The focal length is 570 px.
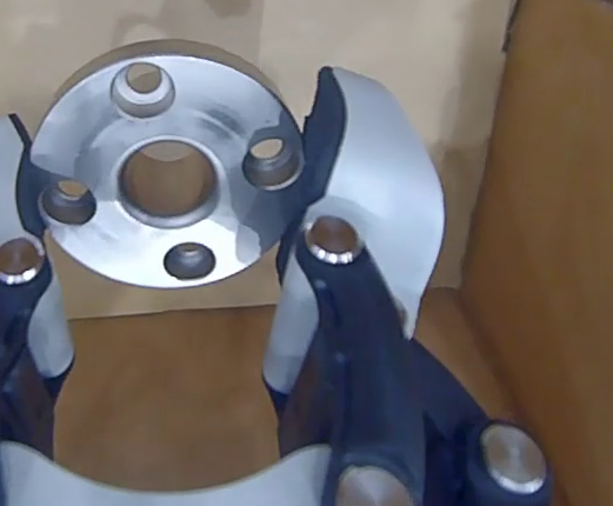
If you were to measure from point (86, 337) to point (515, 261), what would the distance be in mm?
179

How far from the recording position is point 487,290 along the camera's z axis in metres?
0.25

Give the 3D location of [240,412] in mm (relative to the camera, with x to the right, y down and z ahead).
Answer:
(-28, 63, 238)

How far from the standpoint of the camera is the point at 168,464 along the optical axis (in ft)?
0.73

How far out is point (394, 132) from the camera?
0.10 meters

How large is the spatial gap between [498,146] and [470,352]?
0.09 meters

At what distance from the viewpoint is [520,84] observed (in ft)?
0.63

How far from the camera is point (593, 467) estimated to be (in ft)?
0.68

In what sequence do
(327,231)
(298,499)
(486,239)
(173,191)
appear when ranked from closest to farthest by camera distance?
(298,499), (327,231), (173,191), (486,239)

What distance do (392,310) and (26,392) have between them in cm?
5.4

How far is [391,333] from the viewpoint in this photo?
0.277 feet

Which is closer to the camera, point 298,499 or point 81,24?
point 298,499

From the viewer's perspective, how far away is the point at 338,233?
0.308ft

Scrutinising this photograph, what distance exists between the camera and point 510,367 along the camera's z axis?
24.3cm

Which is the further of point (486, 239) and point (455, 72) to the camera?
point (486, 239)

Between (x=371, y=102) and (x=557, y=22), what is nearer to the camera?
(x=371, y=102)

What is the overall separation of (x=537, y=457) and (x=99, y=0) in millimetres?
147

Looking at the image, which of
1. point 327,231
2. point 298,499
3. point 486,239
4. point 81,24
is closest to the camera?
point 298,499

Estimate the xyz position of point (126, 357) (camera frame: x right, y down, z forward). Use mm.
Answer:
(-79, 47, 247)

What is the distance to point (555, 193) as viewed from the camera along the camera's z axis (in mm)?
194

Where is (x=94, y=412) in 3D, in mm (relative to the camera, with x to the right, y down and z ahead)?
(-87, 66, 232)

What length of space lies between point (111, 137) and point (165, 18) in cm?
6.9
